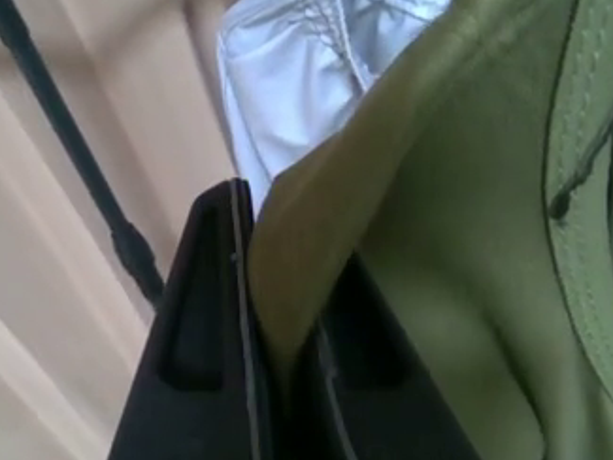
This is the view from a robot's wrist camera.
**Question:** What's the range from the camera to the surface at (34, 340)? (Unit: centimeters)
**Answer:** 84.4 cm.

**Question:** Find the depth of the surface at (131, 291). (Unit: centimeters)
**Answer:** 83.5 cm.

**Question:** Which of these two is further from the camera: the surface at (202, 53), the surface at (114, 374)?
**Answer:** The surface at (114, 374).

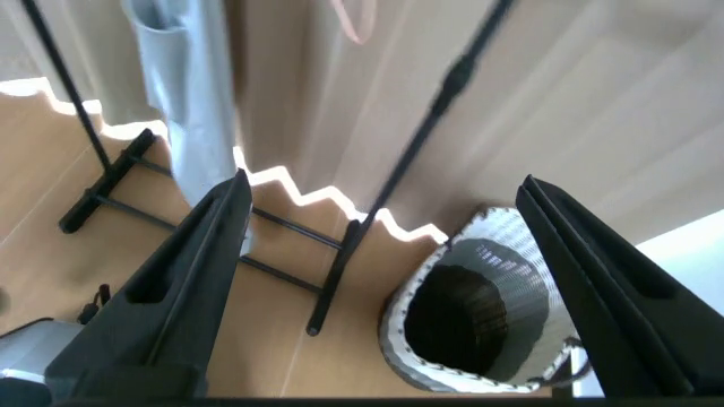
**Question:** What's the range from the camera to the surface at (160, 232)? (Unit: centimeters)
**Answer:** 106.8 cm.

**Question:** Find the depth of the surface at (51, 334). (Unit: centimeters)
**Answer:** 67.5 cm.

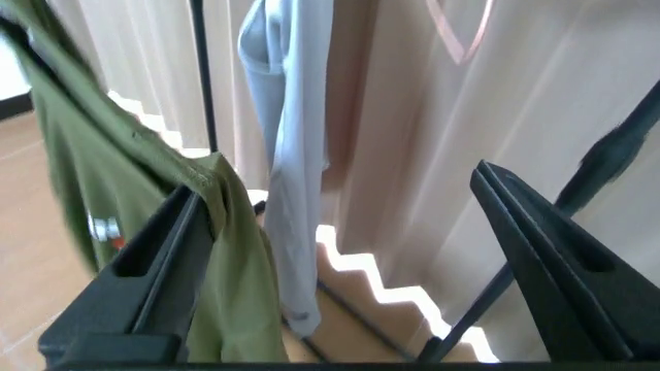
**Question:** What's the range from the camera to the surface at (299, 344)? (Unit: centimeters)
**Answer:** 91.0 cm.

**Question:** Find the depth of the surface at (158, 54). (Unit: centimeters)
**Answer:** 96.9 cm.

